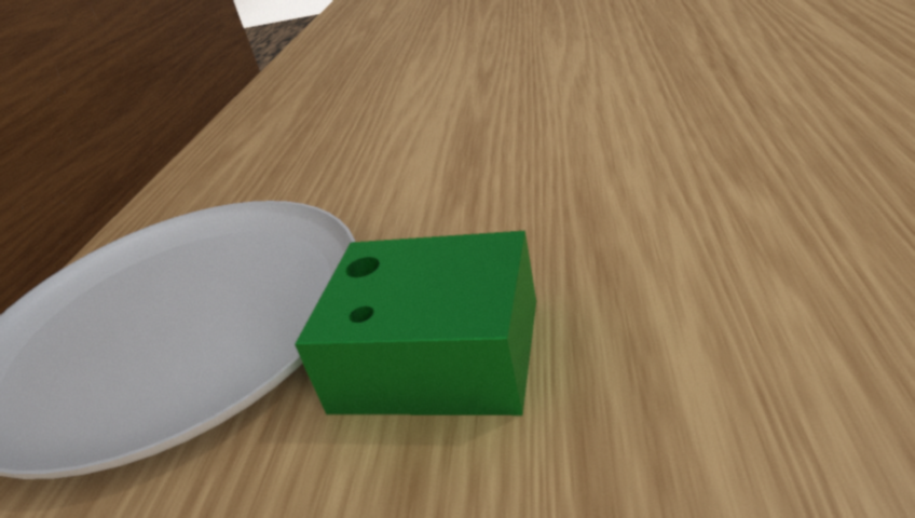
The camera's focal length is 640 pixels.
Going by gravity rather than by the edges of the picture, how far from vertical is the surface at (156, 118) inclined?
0 degrees.
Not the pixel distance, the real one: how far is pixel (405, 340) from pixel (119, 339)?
21 centimeters.
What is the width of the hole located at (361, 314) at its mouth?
1 centimeter.
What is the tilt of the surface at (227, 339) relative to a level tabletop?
0 degrees.
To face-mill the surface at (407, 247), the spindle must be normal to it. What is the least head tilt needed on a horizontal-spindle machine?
90 degrees.
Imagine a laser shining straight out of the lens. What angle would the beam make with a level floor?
33 degrees.
